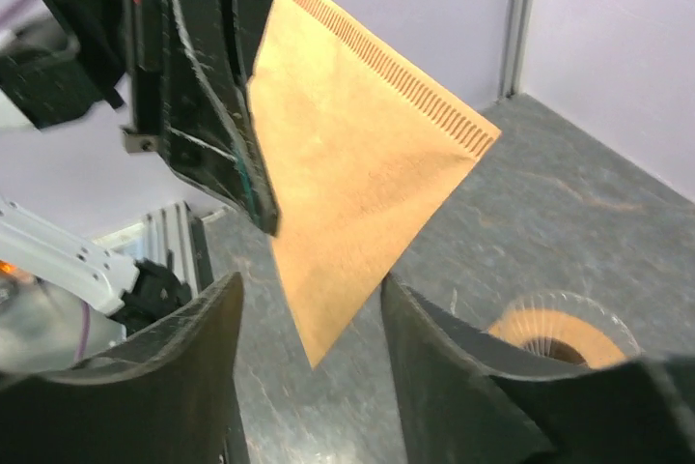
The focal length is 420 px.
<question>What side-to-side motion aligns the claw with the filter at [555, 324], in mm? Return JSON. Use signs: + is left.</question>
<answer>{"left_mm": -220}</answer>
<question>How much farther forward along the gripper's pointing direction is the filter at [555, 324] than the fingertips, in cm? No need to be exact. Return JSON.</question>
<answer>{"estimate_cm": 9}</answer>
